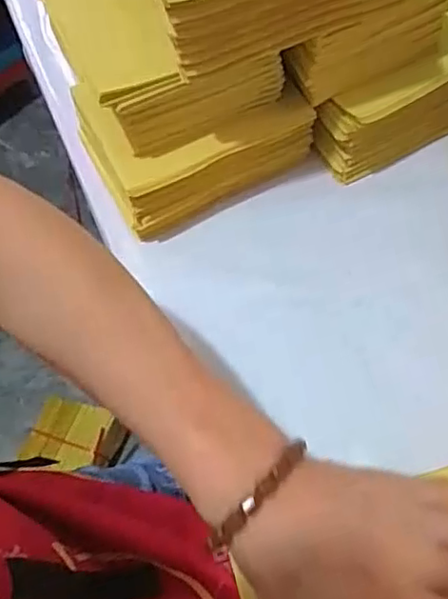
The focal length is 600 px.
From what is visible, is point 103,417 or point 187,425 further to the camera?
point 103,417

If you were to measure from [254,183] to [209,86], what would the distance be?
0.105m

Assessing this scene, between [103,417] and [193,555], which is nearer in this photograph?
[193,555]

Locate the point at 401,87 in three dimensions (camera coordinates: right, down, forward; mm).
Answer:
(142, -169, 461)

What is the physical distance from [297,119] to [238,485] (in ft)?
1.013

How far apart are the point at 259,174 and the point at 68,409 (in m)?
0.884

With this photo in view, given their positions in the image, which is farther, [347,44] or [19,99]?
[19,99]

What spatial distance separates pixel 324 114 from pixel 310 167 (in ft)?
0.184

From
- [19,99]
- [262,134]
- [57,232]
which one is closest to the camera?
[57,232]

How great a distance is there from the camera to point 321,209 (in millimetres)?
504

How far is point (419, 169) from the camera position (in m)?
0.513

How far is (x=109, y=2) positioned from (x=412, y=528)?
0.415m

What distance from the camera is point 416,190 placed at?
1.641ft

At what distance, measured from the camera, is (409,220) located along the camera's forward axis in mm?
486

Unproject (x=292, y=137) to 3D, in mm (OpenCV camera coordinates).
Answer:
(56, -130, 478)

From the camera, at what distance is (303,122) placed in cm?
46.7

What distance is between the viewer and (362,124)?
0.459 m

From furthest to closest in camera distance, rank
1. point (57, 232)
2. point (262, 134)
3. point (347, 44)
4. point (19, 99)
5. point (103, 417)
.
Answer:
point (19, 99), point (103, 417), point (262, 134), point (347, 44), point (57, 232)

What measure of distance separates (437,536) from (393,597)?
3.2 centimetres

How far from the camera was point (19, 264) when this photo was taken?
310 mm

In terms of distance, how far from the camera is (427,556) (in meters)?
0.245

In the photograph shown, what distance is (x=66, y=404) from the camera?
4.110 ft

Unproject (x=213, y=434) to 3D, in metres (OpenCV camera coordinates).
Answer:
(-0.004, 0.058, 0.261)
